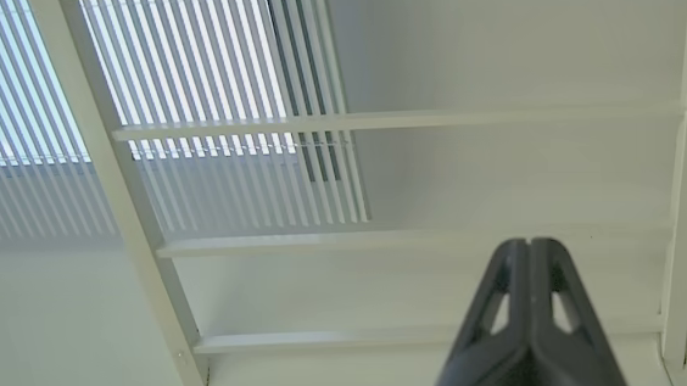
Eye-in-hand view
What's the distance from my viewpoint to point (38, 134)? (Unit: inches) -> Maybe 53.3 inches.
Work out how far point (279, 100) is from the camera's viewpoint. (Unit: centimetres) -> Maybe 102.5 centimetres.
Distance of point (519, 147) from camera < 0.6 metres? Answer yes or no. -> No
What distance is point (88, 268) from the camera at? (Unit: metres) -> It's about 1.344 metres away.
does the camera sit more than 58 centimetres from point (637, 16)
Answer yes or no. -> Yes
